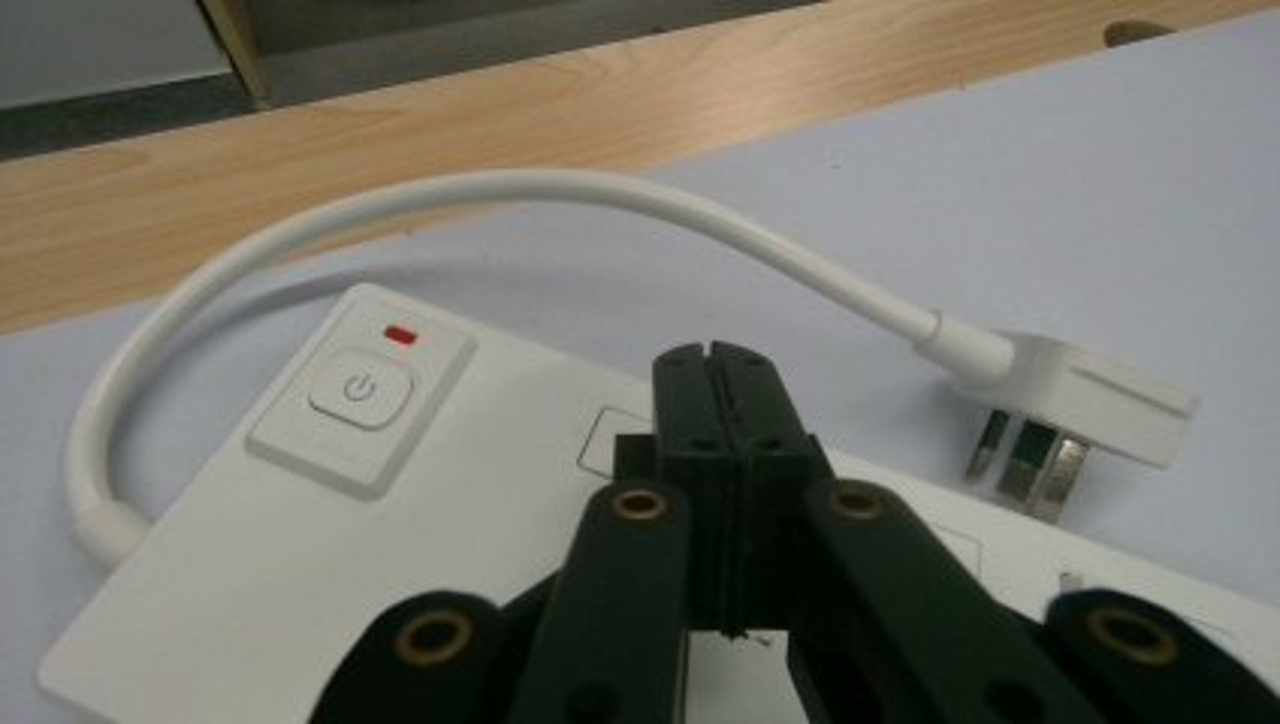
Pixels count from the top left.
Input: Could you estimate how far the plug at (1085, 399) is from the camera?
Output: 127 millimetres.
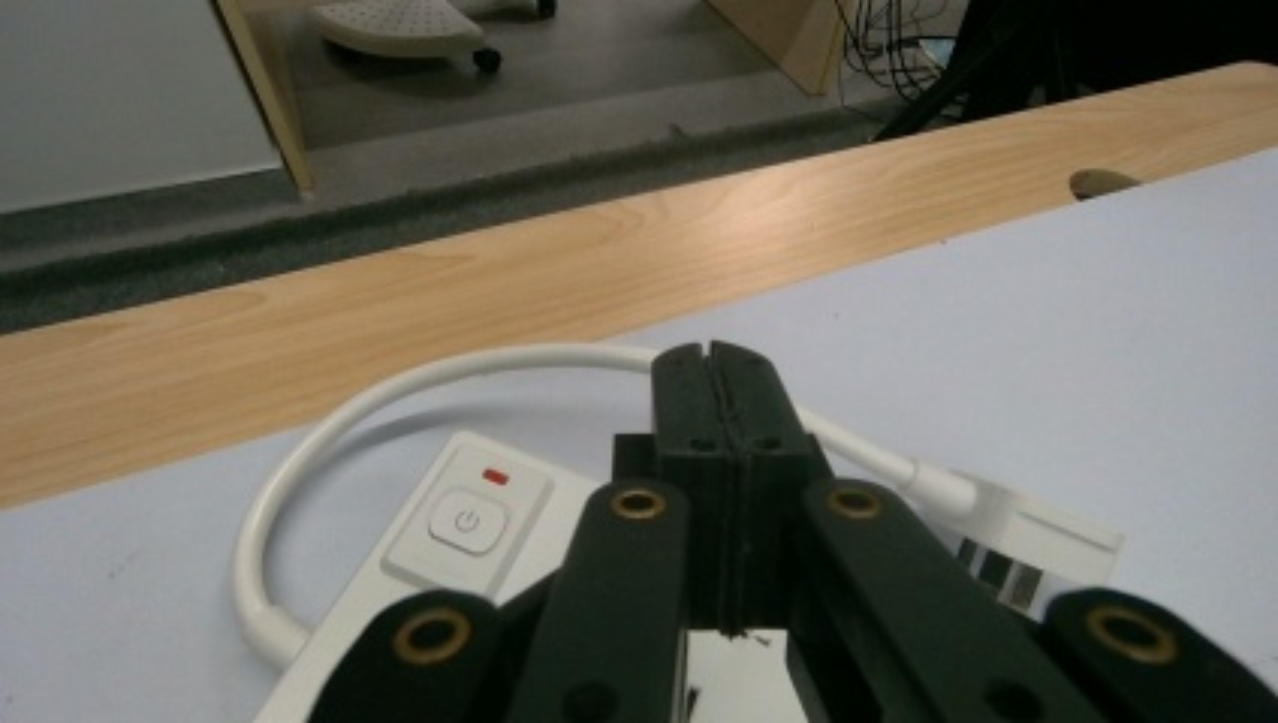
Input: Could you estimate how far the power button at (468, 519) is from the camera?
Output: 163 millimetres.
